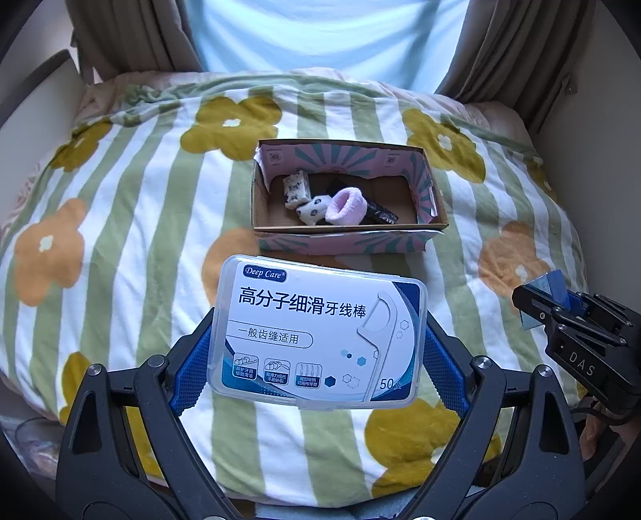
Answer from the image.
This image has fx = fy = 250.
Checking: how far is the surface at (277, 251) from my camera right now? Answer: The depth is 0.439 metres.
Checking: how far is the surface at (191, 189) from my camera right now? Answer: The depth is 0.476 metres.
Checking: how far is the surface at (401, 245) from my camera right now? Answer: The depth is 0.429 metres.
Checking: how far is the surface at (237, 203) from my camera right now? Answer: The depth is 0.478 metres.
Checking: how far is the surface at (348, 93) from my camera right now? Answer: The depth is 0.609 metres.
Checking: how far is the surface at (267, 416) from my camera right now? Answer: The depth is 0.300 metres.
